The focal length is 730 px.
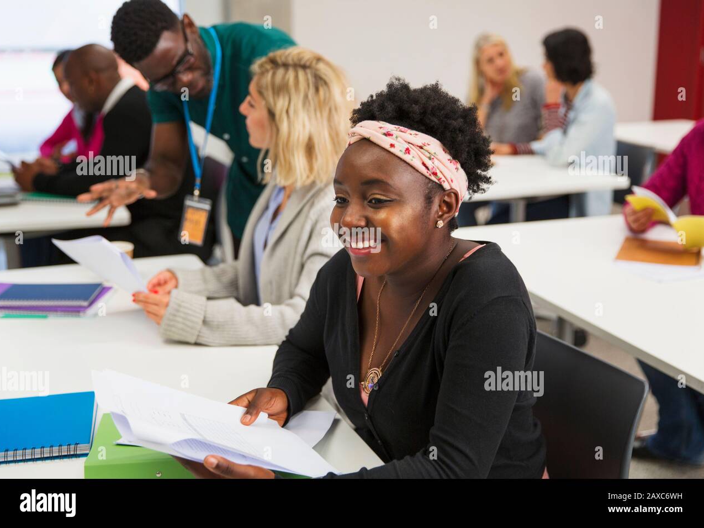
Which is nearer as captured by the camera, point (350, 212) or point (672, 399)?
point (350, 212)

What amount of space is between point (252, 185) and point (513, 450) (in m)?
1.72

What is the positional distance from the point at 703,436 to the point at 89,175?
2.72 metres

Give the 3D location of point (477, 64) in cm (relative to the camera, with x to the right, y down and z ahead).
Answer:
(76, -121, 448)

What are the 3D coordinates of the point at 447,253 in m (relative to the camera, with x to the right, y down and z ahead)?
(0.17, -0.02, 1.33)

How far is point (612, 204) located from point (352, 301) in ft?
9.38

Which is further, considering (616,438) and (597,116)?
(597,116)

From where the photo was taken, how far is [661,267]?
2159 mm

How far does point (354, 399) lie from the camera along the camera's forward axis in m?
1.39

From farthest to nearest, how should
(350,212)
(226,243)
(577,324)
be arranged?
(226,243) → (577,324) → (350,212)

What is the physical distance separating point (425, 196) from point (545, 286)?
0.96 m

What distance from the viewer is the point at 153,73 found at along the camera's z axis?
7.54ft

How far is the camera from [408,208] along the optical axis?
121cm

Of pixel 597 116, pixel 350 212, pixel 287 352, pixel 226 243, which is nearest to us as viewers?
pixel 350 212

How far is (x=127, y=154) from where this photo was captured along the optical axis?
3337 millimetres

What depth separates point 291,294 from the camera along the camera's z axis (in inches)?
76.7

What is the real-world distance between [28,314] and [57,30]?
366cm

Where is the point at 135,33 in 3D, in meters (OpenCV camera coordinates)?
(-0.65, -0.69, 2.21)

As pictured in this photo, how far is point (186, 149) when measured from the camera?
2.84 metres

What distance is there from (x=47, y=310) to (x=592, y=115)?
2.79 meters

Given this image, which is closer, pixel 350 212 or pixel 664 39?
pixel 350 212

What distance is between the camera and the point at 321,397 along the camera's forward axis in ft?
5.12

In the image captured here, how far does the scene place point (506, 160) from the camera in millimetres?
3995
